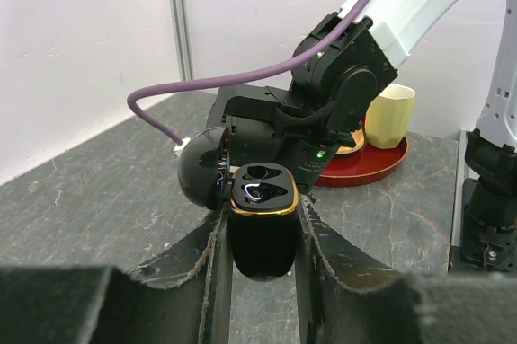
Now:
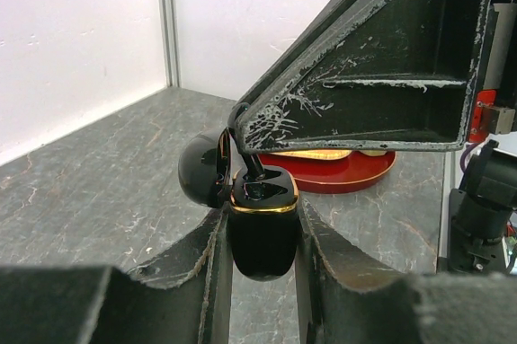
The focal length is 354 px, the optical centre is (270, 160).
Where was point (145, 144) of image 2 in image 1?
[161, 145]
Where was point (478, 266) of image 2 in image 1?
[491, 253]
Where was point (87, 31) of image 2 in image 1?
[103, 40]
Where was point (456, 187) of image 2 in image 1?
[470, 176]
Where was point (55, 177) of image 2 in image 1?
[78, 180]
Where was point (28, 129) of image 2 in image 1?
[52, 136]
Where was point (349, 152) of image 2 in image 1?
[360, 145]
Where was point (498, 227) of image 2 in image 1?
[511, 215]
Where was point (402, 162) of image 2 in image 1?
[414, 153]
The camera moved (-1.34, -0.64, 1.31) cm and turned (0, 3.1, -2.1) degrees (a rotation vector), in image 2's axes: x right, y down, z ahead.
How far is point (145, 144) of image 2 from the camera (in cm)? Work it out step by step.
Same point in image 1: (161, 145)
Lens distortion: small
Without the rotation = (161, 145) rotated by (0, -3.1, 2.1) degrees = (140, 140)
Disparity in x = 140 - 145 = -5 px, too small to triangulate
Depth: about 69.1 cm
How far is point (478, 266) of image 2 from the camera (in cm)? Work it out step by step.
Same point in image 1: (491, 253)
Lens distortion: small
Without the rotation = (491, 253) rotated by (0, -3.1, 2.1) degrees = (462, 258)
Disparity in x = 462 - 478 = -16 px
Pixels from centre = 462 - 270 = 192 px
Depth = (focal length * move right - pixels from centre * move ahead) / disparity = (354 * (-1.34) - 192 * 1.31) / (-16) = (-474.36 - 251.52) / (-16) = -725.88 / (-16) = 45.4 cm
